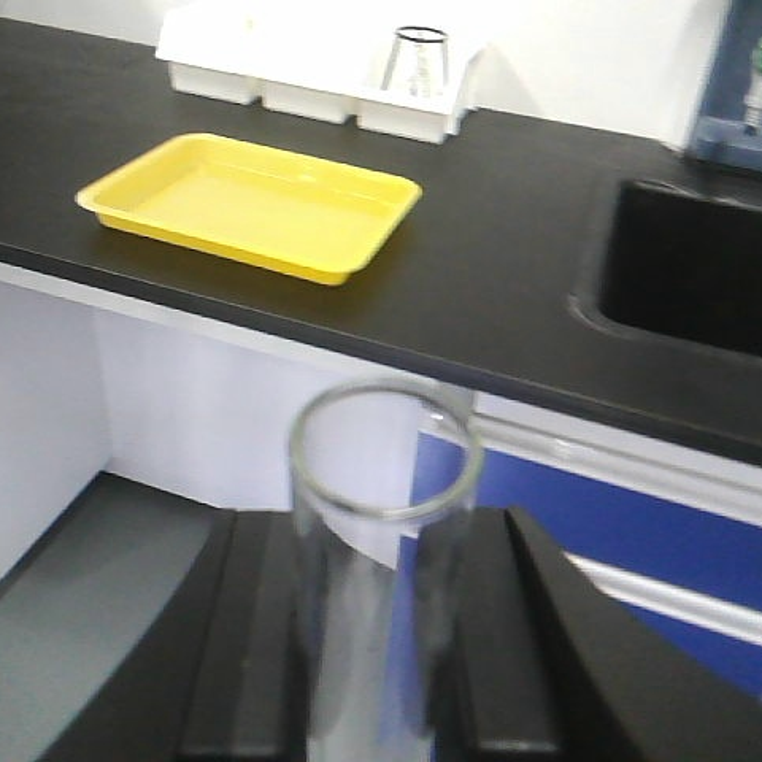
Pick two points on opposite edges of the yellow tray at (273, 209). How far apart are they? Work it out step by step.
Actual size ≈ 33.6 cm
Edge pixels: (113, 173), (388, 236)
Apparent size = √((388 − 113)² + (236 − 173)²) = 282 px
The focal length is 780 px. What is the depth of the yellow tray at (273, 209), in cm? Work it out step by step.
Depth = focal length × actual size / apparent size = 780 × 33.6 / 282 = 92.9 cm
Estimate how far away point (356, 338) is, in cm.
73.9
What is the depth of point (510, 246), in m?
0.925
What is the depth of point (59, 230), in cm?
86.4
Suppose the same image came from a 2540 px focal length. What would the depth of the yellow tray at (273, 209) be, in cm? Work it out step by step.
Depth = focal length × actual size / apparent size = 2540 × 33.6 / 282 = 302.6 cm
